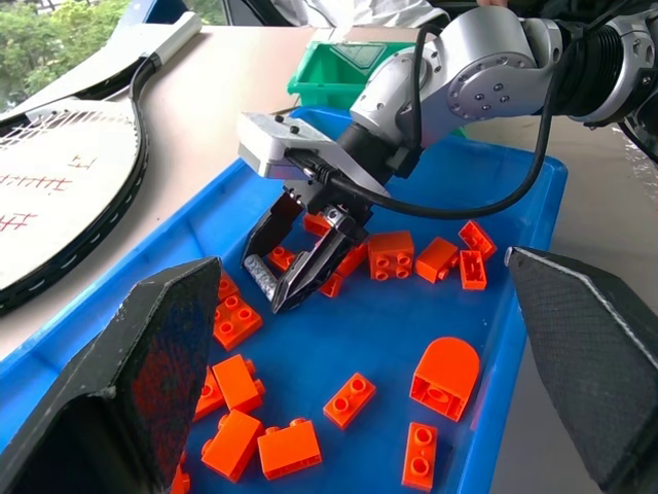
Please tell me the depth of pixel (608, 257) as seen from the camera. 292 millimeters
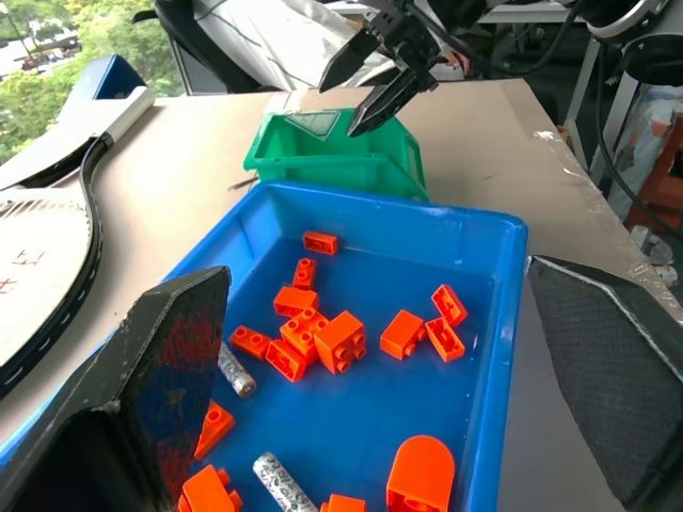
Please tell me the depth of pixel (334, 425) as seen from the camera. 253 millimeters
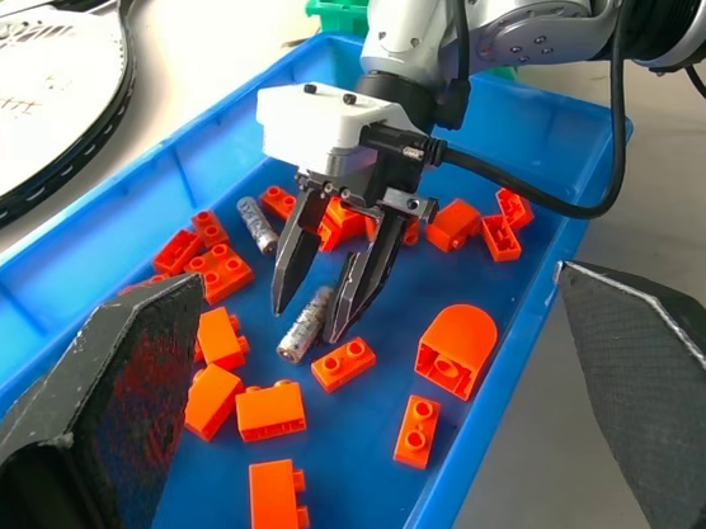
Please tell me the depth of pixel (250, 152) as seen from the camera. 333 millimeters
